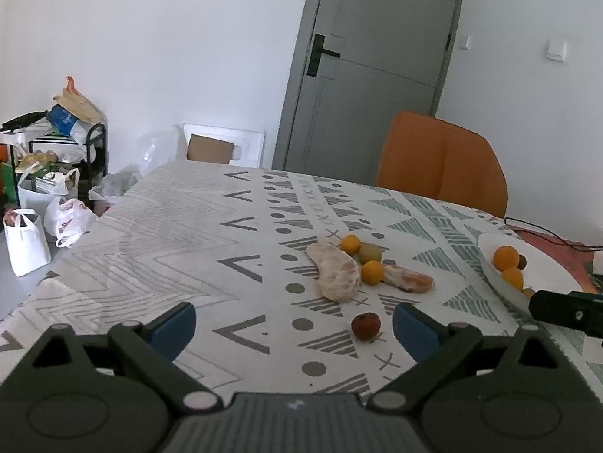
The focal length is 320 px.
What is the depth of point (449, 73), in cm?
157.7
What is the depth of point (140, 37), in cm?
136.4
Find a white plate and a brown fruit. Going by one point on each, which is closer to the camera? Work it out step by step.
White plate: pixel (543, 273), depth ≈ 40.4 cm
Brown fruit: pixel (367, 324), depth ≈ 25.4 cm
Comparison: 25.4 < 40.4
Answer: brown fruit
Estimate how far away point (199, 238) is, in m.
0.341
